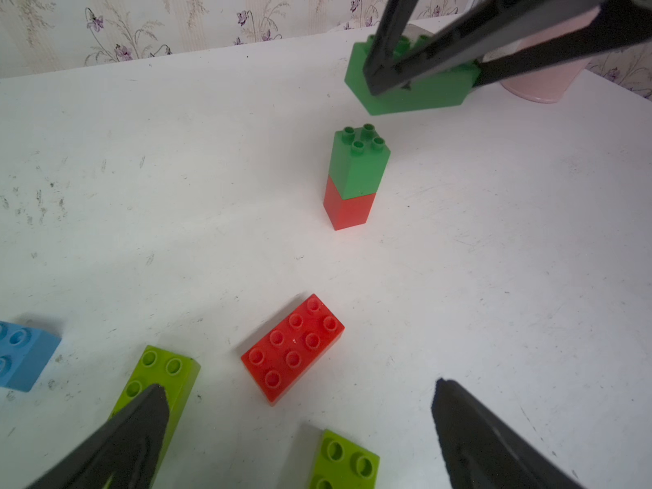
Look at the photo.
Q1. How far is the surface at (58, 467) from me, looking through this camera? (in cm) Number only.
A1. 5.8

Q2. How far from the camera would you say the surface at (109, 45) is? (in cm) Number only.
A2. 37.0

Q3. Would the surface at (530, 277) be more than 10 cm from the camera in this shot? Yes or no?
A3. yes

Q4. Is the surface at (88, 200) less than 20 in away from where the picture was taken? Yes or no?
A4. yes

